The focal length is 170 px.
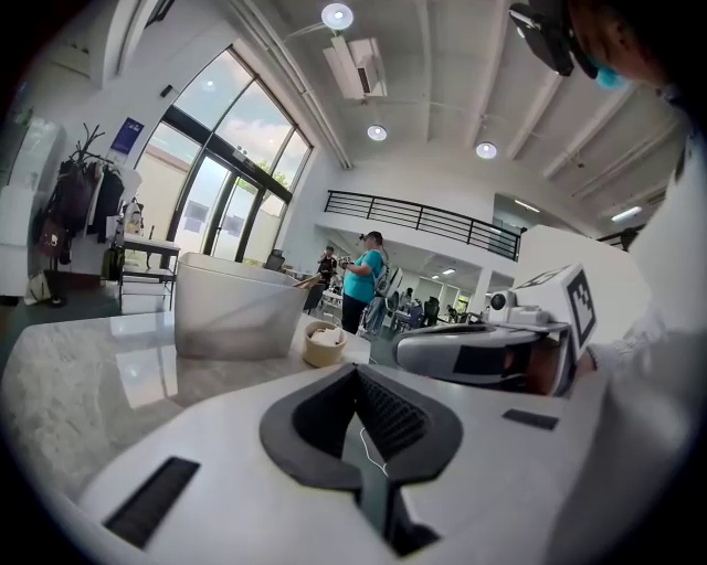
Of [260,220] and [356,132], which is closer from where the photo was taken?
[260,220]

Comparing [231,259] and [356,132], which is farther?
[356,132]

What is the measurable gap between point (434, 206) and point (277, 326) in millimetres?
5497

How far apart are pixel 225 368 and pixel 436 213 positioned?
5585 millimetres

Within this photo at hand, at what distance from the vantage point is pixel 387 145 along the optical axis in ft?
16.21

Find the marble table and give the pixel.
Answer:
[78, 386]

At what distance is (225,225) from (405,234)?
462.4 cm

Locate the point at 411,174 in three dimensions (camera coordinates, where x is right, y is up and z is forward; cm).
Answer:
(197.0, 350.9, 475.8)

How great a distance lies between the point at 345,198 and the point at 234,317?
19.342 feet

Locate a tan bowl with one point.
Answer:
(326, 344)

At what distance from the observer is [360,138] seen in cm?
497.4

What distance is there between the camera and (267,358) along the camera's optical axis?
0.47 meters

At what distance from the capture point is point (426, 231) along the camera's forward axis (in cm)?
454.3

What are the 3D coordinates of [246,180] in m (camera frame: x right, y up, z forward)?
(-2.338, 2.273, 3.045)

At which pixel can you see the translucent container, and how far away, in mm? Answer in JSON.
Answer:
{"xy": [239, 321], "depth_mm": 381}

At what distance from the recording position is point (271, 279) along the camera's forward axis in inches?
25.36

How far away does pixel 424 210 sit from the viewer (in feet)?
15.22

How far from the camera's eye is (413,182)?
4.74 metres

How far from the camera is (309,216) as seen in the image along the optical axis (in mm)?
5142

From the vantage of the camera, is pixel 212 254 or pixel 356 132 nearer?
pixel 212 254
